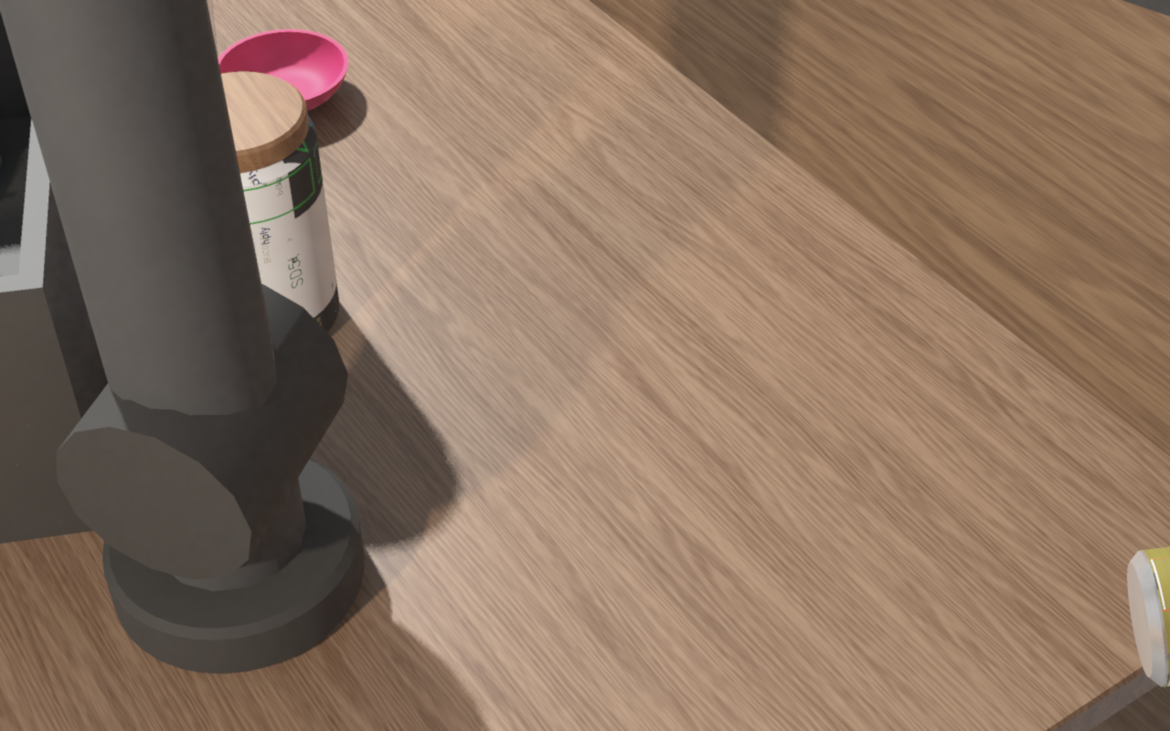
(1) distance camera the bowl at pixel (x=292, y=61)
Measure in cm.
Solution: 122.0 cm
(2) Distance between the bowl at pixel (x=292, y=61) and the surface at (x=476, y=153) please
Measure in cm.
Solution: 16.8 cm
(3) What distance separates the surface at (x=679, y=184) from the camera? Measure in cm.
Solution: 112.8 cm
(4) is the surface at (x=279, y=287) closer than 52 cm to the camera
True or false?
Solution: false
